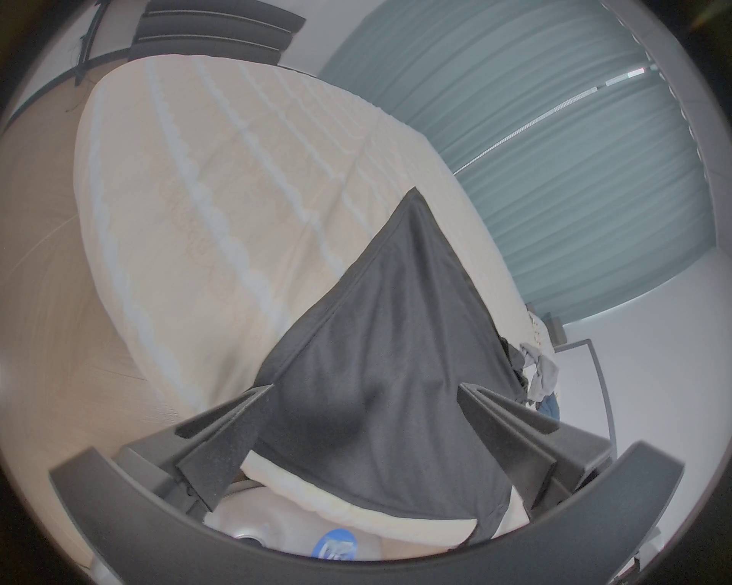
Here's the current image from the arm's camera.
**Question:** Out of the surface at [192, 305] and the surface at [299, 267], which is closer in?
**Answer:** The surface at [192, 305]

**Question:** Looking at this photo, is the surface at [433, 354] or the surface at [355, 422] farther from where the picture was taken?
**Answer:** The surface at [433, 354]

**Question:** How far off is the surface at [320, 130] from whoever took this picture? (Unit: cm)
**Answer:** 24.8 cm

**Question:** For this image, determine the depth of the surface at [213, 147]. (Unit: cm)
**Answer:** 12.5 cm

**Question:** Distance of the surface at [311, 115] from the lens? (Unit: cm)
**Answer:** 25.3 cm

**Question:** Please determine how far apart the surface at [355, 422] and the surface at [433, 354] are. (Unit: cm)
**Answer:** 12.3 cm

